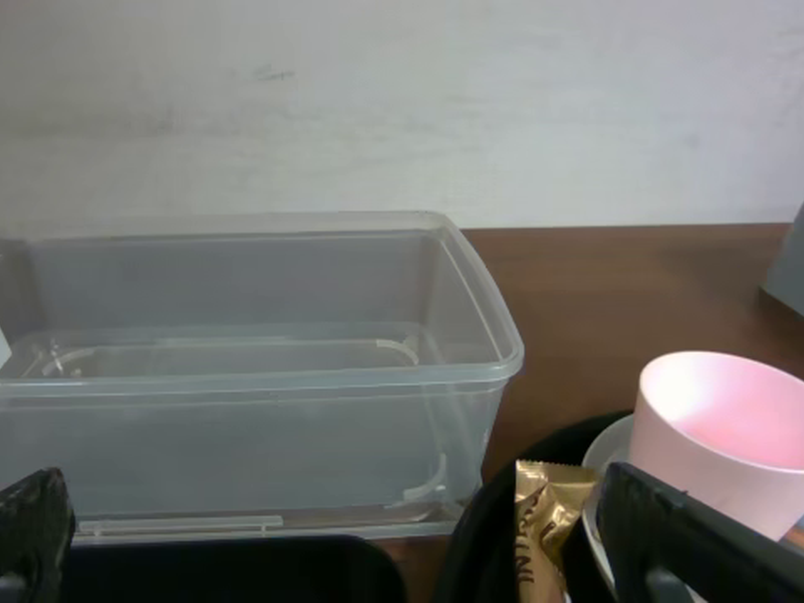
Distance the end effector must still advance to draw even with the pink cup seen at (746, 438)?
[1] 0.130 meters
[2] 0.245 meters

[1]

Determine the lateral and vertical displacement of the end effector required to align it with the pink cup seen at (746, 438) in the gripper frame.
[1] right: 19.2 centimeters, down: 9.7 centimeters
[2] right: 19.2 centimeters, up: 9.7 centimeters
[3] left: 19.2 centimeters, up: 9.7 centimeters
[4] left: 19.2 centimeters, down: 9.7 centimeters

[1]

